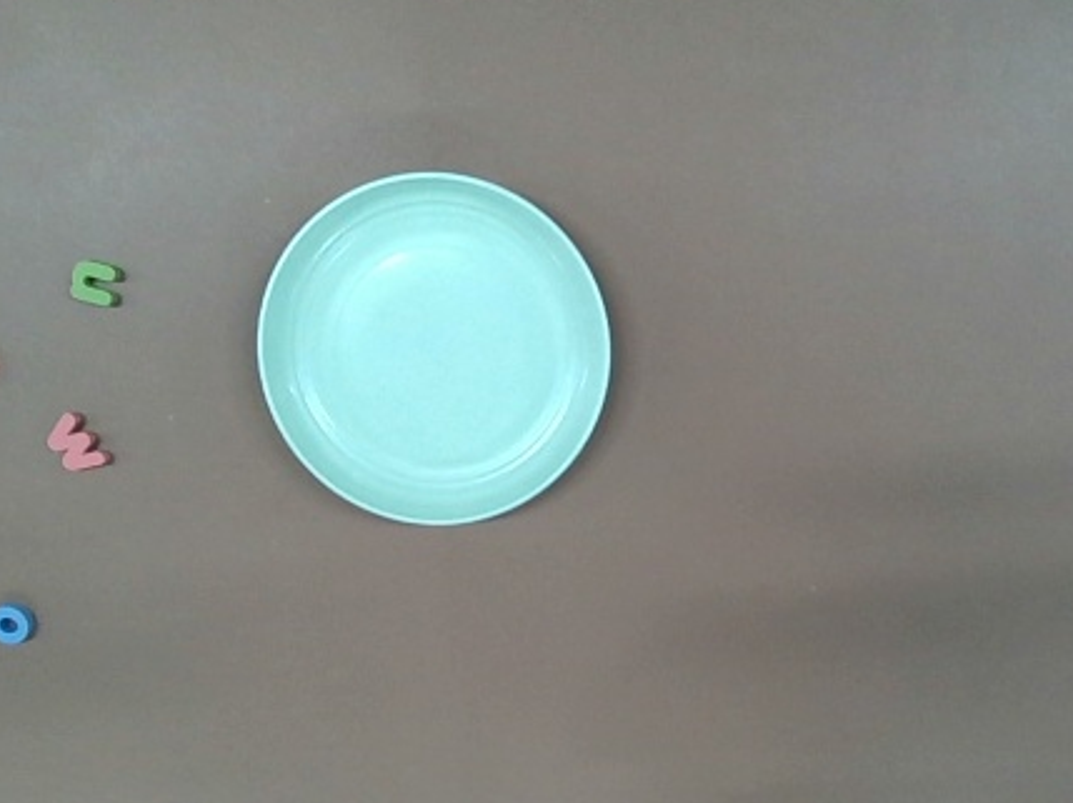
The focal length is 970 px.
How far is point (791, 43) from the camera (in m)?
0.535
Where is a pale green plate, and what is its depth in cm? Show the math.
Position in the image: (433, 348)
Edge pixels: (256, 350), (614, 350)
Size in pixels = 614 - 256 = 358 px
True size ~ 20.1 cm
Depth = focal length * true size / size in pixels = 970 * 20.1 / 358 = 54.5 cm
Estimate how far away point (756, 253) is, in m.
0.561
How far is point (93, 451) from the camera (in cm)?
58.3
